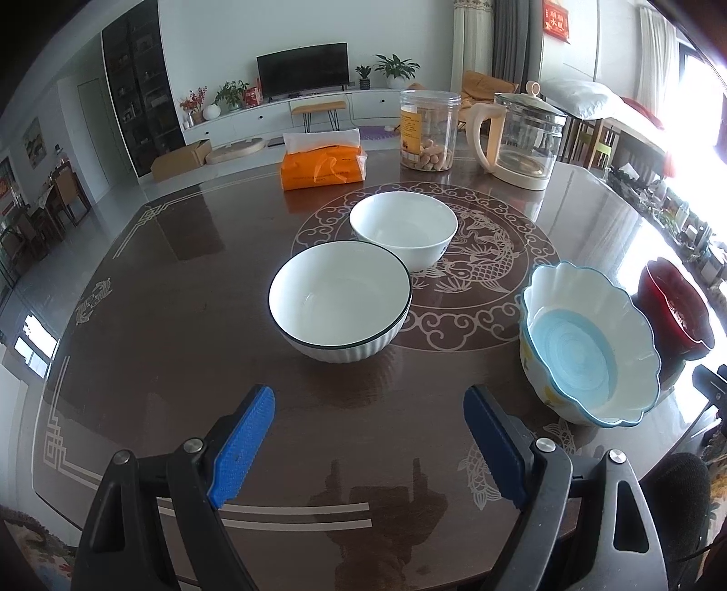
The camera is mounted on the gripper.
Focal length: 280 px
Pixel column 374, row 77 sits 2029 mm from the camera.
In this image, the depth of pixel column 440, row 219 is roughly 297 mm.
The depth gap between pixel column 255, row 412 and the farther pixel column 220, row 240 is 280 mm.
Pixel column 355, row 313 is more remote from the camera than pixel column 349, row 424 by 33 mm.
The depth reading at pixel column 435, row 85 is 2082 mm.
